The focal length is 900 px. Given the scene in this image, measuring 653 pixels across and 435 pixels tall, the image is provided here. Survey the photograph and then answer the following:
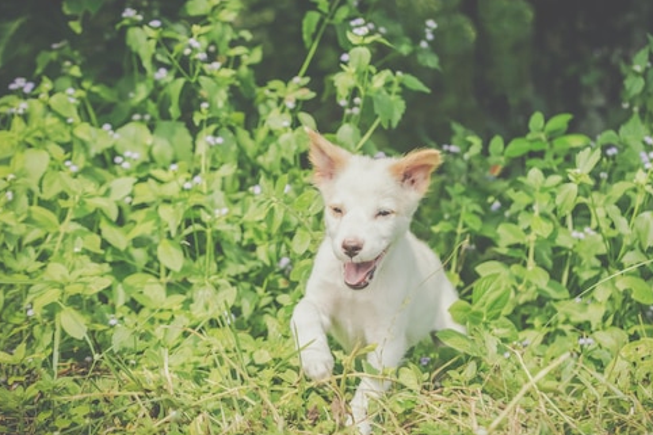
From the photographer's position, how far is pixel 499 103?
7.67 metres

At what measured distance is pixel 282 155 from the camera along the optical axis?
4784 millimetres

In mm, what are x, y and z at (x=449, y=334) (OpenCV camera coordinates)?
(510, 484, 3732)

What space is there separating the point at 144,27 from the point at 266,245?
4.66ft

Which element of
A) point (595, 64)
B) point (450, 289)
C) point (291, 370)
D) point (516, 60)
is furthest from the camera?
point (516, 60)

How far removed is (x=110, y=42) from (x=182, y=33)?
0.59 meters

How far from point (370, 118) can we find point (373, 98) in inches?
6.8

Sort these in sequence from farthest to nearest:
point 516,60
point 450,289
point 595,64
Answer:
point 516,60
point 595,64
point 450,289

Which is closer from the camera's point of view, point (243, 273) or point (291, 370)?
point (291, 370)

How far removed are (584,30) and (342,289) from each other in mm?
4049

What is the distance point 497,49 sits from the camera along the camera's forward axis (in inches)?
407

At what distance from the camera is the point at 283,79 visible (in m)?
8.44

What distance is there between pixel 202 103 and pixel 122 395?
6.37 feet

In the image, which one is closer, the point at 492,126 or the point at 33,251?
the point at 33,251

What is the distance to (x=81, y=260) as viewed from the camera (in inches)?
172

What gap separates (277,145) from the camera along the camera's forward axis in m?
4.80

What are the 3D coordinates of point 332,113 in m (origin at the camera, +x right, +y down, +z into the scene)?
(0.06, -0.98, 8.48)

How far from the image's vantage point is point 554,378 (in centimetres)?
393

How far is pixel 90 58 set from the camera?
17.7 feet

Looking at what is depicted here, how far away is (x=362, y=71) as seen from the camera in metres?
4.65

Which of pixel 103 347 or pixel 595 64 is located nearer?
pixel 103 347

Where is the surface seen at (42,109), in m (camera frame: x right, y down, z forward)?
(-1.53, -0.59, 4.94)

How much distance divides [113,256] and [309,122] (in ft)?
3.98
